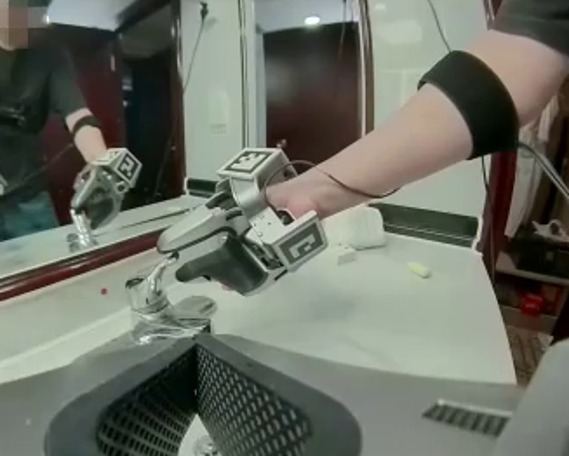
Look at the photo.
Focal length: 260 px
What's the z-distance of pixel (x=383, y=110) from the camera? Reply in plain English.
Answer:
The estimated depth of pixel (x=383, y=110) from the camera is 78.8 cm.
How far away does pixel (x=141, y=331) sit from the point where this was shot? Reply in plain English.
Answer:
From the viewpoint of this photo, pixel (x=141, y=331) is 32.0 cm away.
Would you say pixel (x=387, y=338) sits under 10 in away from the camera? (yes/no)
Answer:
no
